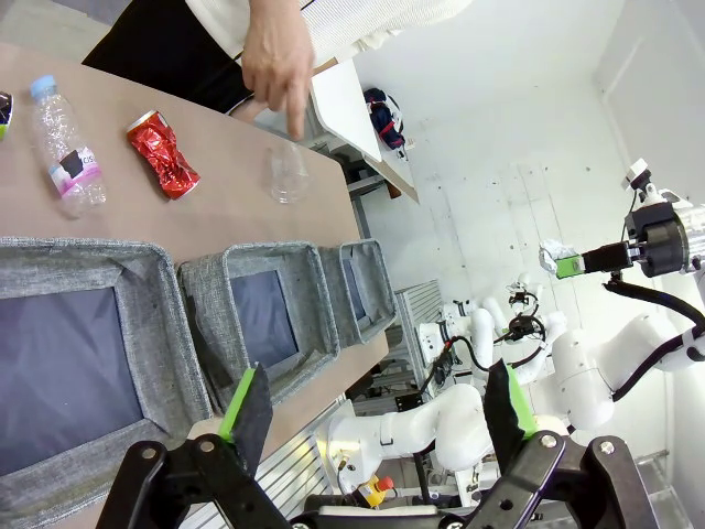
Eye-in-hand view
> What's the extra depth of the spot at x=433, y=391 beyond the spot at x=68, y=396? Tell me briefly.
1777 millimetres behind.
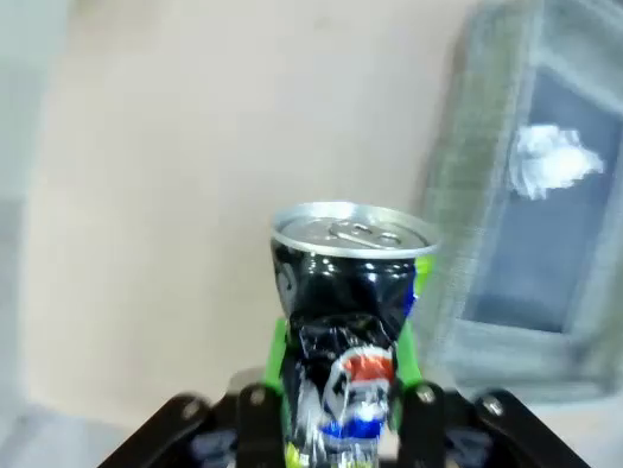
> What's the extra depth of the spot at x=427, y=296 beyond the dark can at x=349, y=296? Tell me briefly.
128 millimetres behind.
